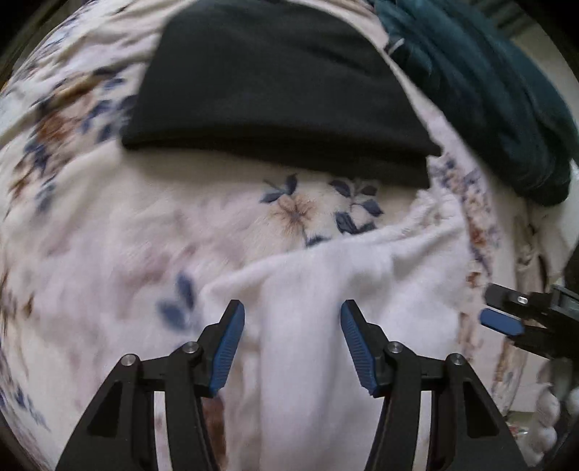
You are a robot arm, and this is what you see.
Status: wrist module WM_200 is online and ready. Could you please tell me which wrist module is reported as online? WM_200
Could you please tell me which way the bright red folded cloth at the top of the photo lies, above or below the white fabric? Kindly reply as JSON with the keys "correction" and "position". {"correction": "The folded cloth at the top is black, not bright red.", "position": "above the white fabric"}
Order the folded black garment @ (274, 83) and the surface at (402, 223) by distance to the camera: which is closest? the folded black garment @ (274, 83)
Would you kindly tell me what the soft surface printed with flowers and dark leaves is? A floral blanket or bedspread
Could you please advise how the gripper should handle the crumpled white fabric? Please pinch a raised fold gently and lift slowly, so that the bedding underneath isn't caught as well.
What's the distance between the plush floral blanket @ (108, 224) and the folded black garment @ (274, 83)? around 6.7 inches
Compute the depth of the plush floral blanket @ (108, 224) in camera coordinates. around 5.0 inches
